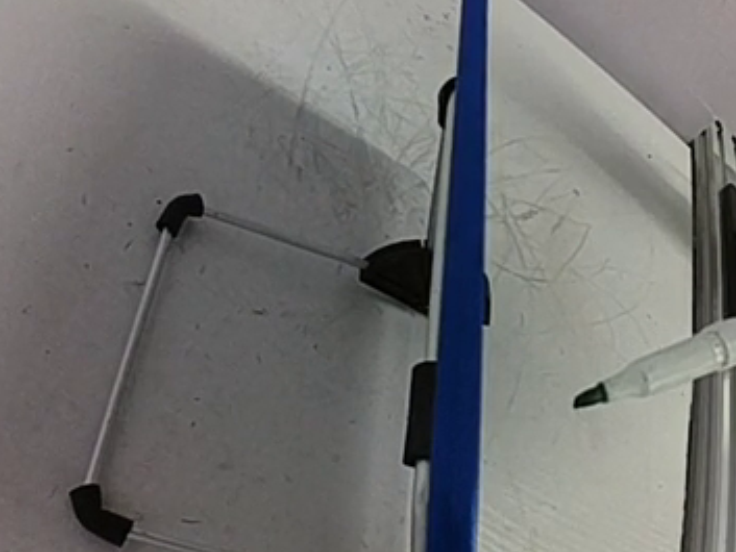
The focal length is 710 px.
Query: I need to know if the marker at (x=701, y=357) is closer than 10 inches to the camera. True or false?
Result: true
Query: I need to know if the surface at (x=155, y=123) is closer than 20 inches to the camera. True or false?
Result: true
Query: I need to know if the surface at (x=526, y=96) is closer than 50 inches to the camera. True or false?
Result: true
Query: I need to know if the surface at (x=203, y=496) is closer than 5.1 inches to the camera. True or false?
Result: false
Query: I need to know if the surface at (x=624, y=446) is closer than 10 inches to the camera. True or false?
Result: false
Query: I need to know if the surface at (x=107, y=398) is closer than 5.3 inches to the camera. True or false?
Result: false
